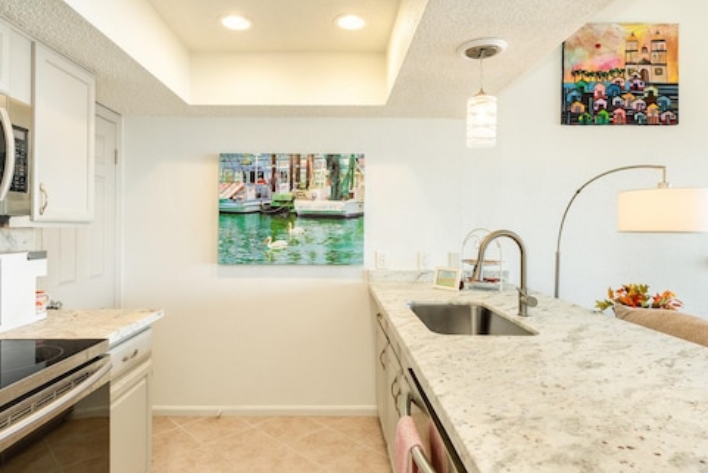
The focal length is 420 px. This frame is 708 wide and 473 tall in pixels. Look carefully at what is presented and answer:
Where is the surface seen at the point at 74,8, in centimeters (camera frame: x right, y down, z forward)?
(-99, -81, 142)

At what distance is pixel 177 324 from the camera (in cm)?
294

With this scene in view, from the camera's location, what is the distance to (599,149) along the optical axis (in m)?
2.95

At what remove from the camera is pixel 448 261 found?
9.77ft

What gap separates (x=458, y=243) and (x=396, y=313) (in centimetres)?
123

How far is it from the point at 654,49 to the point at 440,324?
2.45 meters

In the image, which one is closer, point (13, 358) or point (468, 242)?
point (13, 358)

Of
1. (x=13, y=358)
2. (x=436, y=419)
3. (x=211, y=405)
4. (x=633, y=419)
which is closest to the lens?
(x=633, y=419)

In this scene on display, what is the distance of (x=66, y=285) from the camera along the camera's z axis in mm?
2400

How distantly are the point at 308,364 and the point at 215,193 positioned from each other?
1379mm

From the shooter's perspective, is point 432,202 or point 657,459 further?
point 432,202

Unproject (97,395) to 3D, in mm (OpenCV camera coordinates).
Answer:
(-934, 578, 1514)

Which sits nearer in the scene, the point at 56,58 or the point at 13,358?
the point at 13,358

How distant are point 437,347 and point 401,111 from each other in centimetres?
183

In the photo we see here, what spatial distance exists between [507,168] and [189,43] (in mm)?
2259

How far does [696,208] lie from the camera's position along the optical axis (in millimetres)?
2124

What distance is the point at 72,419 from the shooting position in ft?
4.53

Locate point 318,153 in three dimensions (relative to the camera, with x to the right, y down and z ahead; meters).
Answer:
(-0.25, -0.58, 2.92)

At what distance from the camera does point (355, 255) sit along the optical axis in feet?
9.67

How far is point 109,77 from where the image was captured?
6.87 ft

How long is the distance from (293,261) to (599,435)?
2.33 meters

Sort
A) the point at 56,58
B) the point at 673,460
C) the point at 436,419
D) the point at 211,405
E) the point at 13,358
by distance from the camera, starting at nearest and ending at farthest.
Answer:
the point at 673,460, the point at 436,419, the point at 13,358, the point at 56,58, the point at 211,405

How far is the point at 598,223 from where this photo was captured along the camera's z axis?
298 cm
